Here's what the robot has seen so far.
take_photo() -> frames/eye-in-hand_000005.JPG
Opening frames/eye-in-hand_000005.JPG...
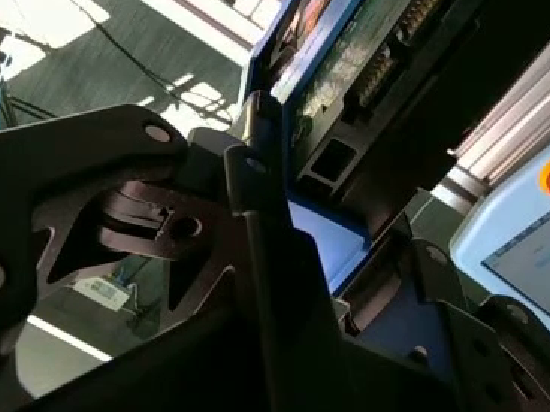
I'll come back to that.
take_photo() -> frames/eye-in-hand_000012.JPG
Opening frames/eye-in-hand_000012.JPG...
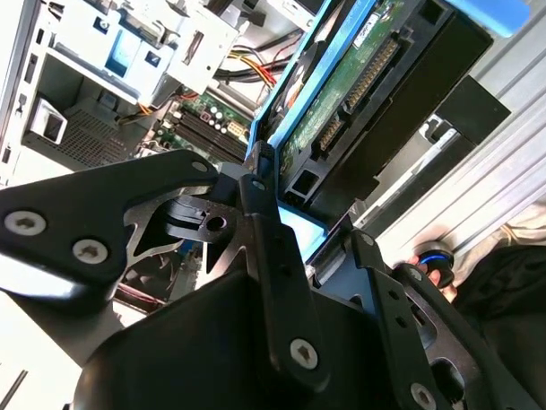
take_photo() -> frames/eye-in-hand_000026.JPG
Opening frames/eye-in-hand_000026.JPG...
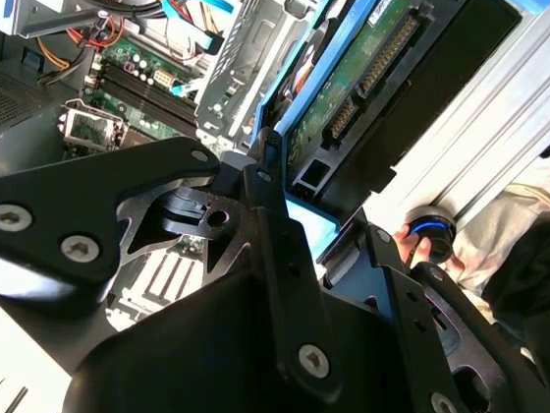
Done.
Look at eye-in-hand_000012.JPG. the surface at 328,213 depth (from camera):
14 centimetres
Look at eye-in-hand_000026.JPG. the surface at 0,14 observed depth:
28 centimetres
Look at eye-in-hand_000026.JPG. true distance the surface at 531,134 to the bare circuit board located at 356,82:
44 centimetres
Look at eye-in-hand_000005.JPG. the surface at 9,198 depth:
8 centimetres
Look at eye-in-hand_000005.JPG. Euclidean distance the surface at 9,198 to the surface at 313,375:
5 centimetres
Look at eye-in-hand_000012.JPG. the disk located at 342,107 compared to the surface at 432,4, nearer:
the surface at 432,4
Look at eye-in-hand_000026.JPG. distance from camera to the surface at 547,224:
71 centimetres
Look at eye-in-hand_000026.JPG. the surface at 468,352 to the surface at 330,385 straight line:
6 centimetres
